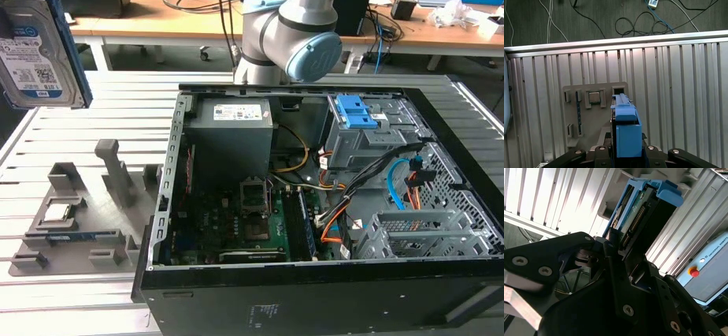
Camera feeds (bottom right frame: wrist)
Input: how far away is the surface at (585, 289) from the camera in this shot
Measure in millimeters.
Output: 73 mm
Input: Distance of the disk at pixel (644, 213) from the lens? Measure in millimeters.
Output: 105 mm
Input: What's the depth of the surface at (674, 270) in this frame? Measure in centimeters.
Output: 55.3 cm
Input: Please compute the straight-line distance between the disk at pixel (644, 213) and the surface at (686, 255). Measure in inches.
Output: 19.0 in
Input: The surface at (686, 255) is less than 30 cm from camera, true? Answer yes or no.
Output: No
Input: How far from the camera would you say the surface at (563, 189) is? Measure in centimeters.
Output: 39.5 cm
